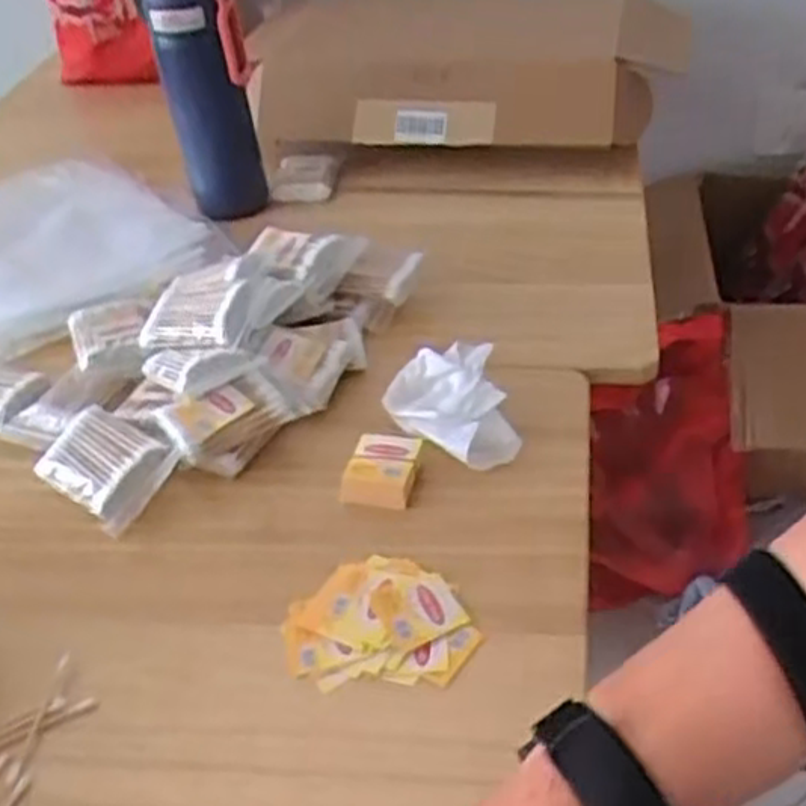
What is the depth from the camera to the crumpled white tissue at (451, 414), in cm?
64.3
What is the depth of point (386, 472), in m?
0.605
